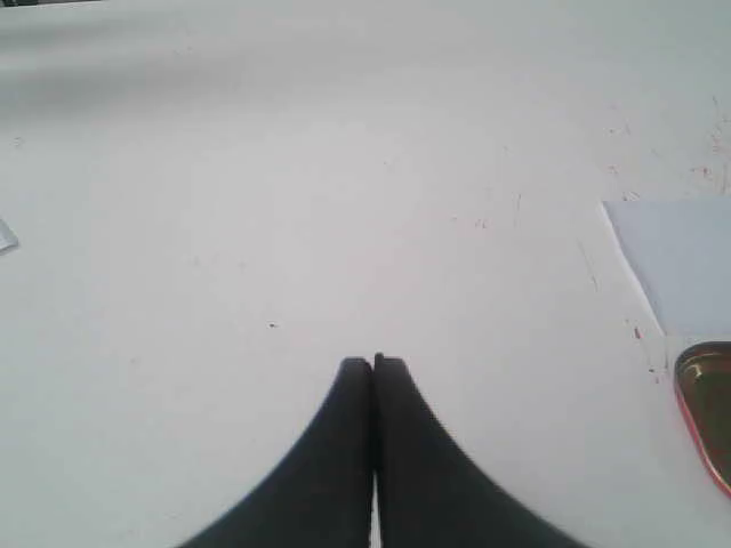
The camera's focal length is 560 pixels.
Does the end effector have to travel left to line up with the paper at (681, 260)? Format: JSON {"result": false}
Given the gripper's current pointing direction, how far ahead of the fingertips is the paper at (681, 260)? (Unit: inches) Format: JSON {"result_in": 7.6}
